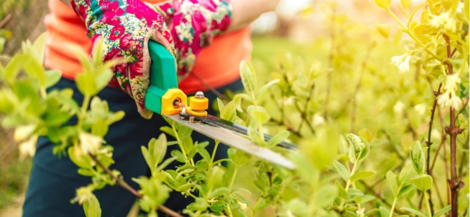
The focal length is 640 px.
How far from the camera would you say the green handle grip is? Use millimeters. Approx. 1082 mm.
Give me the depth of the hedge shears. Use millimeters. Approx. 992 mm.
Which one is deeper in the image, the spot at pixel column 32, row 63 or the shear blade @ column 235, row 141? The shear blade @ column 235, row 141.
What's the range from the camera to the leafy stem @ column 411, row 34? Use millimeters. Approx. 925 mm.
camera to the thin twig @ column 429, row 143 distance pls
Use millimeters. Approx. 1048 mm.
